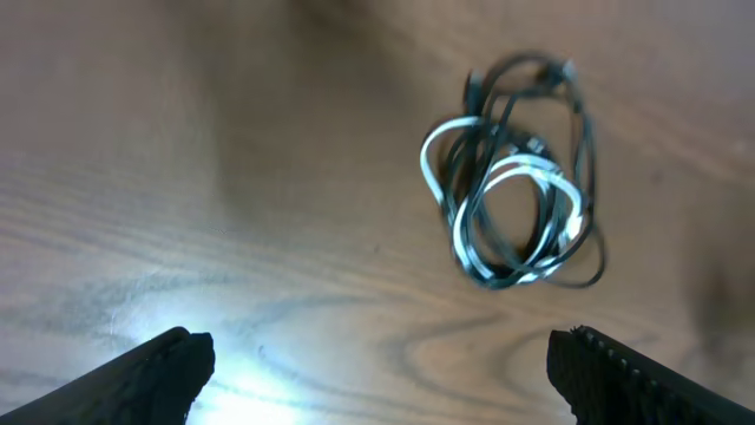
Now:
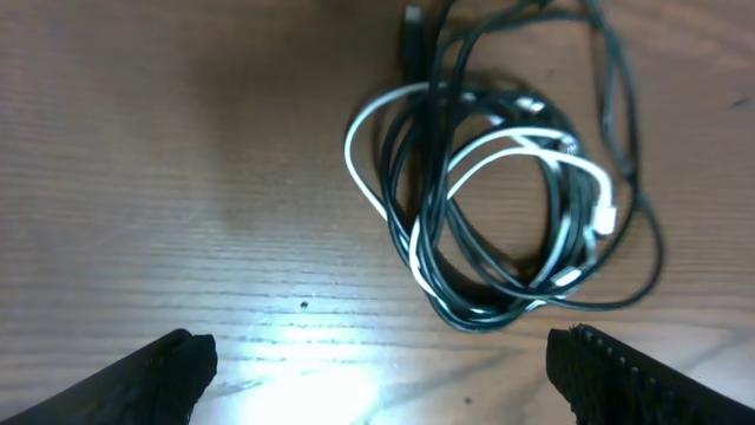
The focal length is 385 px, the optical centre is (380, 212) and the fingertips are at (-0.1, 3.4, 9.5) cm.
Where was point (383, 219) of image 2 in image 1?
[437, 202]
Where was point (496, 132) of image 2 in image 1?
[515, 156]
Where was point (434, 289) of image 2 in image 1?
[466, 253]
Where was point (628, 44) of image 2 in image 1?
[594, 125]
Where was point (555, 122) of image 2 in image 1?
[550, 158]
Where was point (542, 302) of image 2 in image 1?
[531, 277]
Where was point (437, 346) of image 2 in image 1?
[455, 299]
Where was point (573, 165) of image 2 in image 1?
[559, 188]
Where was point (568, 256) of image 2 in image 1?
[547, 249]
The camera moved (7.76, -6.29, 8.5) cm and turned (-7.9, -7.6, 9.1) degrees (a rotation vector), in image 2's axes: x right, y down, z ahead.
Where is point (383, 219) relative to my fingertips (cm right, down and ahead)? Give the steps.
Match in image 1: (437, 202)
Lens distortion: small
Without the rotation = (437, 202) rotated by (7.9, 7.6, -9.1) degrees = (485, 134)
Parallax in x = 485 - 383 = 102 px
Pixels from centre = 485 - 380 = 105 px
Depth = (focal length * move right - pixels from centre * move ahead) / parallax = (385 * 7.76 - 105 * 8.5) / 102 = (2987.6 - 892.5) / 102 = 2095.1 / 102 = 20.5 cm
Right of the camera = (x - centre x) * depth / focal length = (383 - 380) * 20.5 / 385 = 0.2 cm
Down from the camera = (y - centre y) * depth / focal length = (219 - 212) * 20.5 / 385 = 0.4 cm
From the fingertips = (right, down, depth) - fingertips = (0.2, 0.4, 20.5) - (-0.1, 3.4, 9.5) = (0.3, -3.0, 11.0) cm
Between the fingers? no
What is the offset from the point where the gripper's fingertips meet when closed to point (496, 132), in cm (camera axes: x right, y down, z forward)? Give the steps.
Match in image 1: (515, 156)
Lens distortion: small
Without the rotation = (515, 156) rotated by (7.9, 7.6, -9.1) degrees = (565, 68)
Parallax in x = 565 - 496 = 69 px
Pixels from centre = 565 - 380 = 185 px
Depth = (focal length * move right - pixels from centre * move ahead) / parallax = (385 * 7.76 - 185 * 8.5) / 69 = (2987.6 - 1572.5) / 69 = 1415.1 / 69 = 20.5 cm
Right of the camera = (x - centre x) * depth / focal length = (496 - 380) * 20.5 / 385 = 6.2 cm
Down from the camera = (y - centre y) * depth / focal length = (132 - 212) * 20.5 / 385 = -4.3 cm
From the fingertips = (right, down, depth) - fingertips = (6.2, -4.3, 20.5) - (-0.1, 3.4, 9.5) = (6.3, -7.7, 11.0) cm
Between the fingers? no
